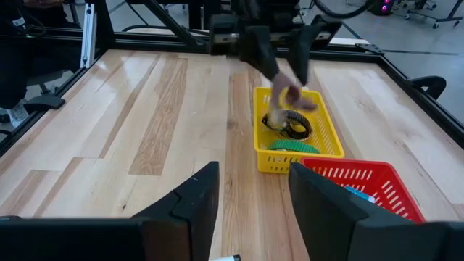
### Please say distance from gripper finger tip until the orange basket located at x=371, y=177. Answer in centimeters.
~24.6 cm

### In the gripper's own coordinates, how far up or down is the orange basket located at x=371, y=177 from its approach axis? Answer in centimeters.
10.0 cm down

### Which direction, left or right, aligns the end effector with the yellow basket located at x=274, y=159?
right

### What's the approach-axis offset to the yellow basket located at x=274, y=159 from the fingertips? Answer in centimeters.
~17.6 cm

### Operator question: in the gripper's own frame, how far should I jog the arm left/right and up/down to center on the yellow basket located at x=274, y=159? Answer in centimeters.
4.3 cm to the right, 8.6 cm down

